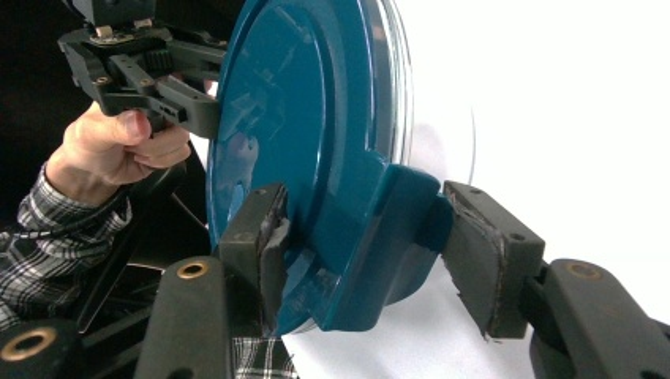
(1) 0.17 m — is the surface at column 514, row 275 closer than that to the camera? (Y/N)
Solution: Y.
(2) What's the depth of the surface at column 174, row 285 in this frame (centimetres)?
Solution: 6.3 cm.
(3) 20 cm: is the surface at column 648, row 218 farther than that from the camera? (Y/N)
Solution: N.
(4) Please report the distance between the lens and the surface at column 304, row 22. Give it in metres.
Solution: 0.105 m.
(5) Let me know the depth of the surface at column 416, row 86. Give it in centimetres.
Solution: 20.7 cm.
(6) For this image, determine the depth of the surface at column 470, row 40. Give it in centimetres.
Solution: 19.4 cm.
